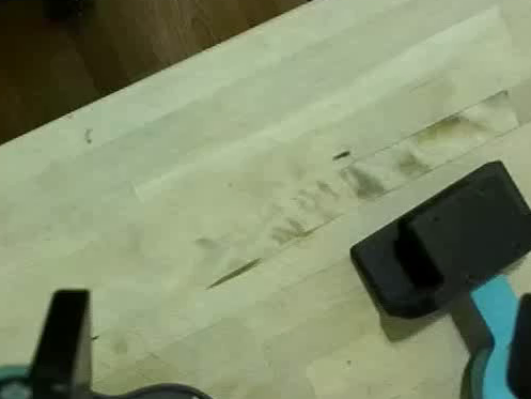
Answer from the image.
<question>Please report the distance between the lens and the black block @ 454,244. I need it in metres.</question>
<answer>About 0.415 metres from the camera.</answer>
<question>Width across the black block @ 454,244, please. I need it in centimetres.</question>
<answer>5.2 centimetres</answer>
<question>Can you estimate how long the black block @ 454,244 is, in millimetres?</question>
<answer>Probably 98 millimetres.</answer>
